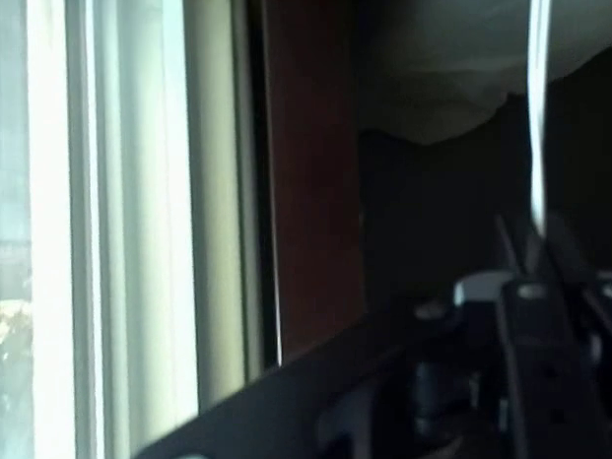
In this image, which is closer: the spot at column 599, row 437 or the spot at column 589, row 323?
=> the spot at column 599, row 437
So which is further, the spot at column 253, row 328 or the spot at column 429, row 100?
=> the spot at column 429, row 100
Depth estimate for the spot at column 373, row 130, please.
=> 139.2 centimetres
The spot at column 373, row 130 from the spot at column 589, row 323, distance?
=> 129.4 centimetres
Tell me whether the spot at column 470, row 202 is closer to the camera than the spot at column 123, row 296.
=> no
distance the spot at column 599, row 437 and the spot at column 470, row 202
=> 134.3 centimetres
